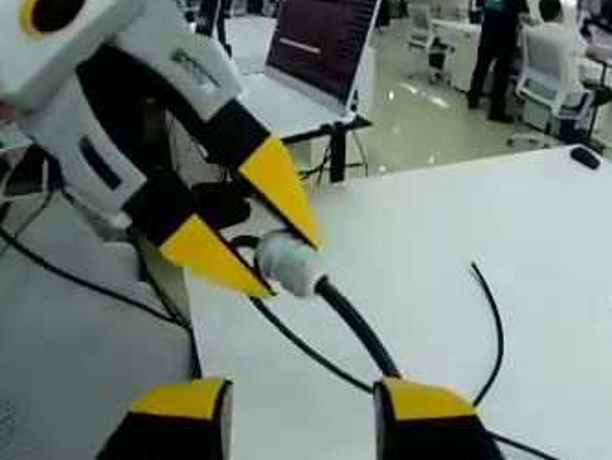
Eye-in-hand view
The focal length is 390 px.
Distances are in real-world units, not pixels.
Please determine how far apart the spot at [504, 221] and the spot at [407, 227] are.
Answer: 19.5 cm.
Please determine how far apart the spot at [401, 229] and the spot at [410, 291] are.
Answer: 14.4 cm.
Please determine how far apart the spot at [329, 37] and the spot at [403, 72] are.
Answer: 429.6 cm.
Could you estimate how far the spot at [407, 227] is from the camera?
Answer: 62.5 cm.
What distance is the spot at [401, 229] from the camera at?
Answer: 62.2 cm.
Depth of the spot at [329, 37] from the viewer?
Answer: 62.5 cm.
